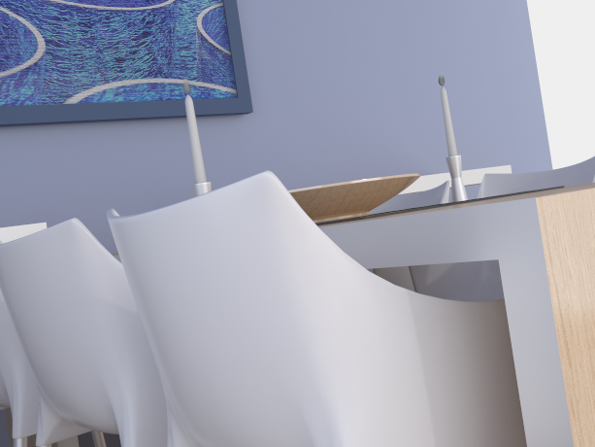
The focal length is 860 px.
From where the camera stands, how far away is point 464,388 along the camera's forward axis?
1.08 metres

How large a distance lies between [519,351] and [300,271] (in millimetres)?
276

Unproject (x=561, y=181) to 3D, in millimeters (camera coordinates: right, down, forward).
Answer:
(769, -123, 2460)

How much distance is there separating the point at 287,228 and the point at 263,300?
0.09 metres

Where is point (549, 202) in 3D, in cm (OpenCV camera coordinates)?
(29, -2, 96)

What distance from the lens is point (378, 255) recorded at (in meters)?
1.18

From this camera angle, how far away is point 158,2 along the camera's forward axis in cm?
326

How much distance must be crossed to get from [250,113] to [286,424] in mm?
2615

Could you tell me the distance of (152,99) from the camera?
322cm

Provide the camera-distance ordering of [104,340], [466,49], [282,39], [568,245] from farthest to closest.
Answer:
[466,49] → [282,39] → [104,340] → [568,245]

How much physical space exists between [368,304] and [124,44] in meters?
2.40

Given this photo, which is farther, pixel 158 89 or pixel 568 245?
pixel 158 89

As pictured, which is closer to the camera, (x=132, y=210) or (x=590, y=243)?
(x=590, y=243)

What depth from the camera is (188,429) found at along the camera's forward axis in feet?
4.03

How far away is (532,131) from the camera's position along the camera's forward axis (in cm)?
456

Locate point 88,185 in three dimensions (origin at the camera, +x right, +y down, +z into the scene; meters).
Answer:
(-0.74, -0.14, 3.12)

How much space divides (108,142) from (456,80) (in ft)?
6.16

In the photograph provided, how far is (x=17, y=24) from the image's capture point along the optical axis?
2954 millimetres

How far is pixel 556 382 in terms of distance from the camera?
96cm

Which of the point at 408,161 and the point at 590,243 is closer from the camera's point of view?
the point at 590,243

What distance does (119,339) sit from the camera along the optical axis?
145 centimetres

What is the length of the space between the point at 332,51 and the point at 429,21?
25.8 inches

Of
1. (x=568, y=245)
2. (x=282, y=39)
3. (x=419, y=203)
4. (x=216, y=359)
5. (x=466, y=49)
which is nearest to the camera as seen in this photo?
(x=568, y=245)
